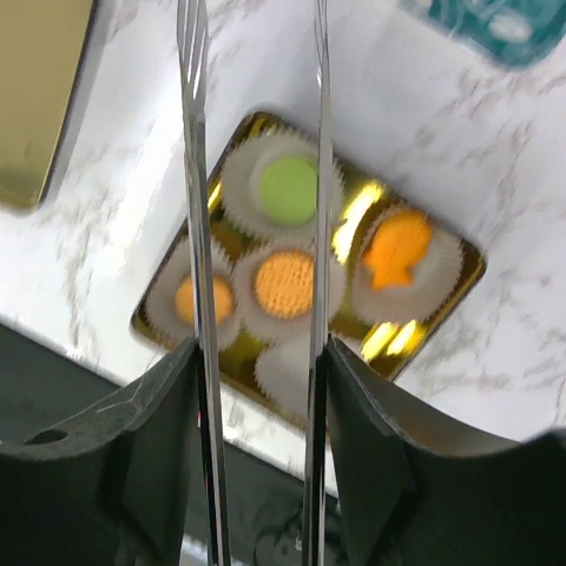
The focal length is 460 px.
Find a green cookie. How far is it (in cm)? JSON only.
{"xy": [288, 177], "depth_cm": 30.4}
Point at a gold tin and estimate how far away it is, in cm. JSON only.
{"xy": [390, 347], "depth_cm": 31.4}
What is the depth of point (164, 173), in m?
0.328
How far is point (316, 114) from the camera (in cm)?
30.6
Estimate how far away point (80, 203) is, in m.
0.341
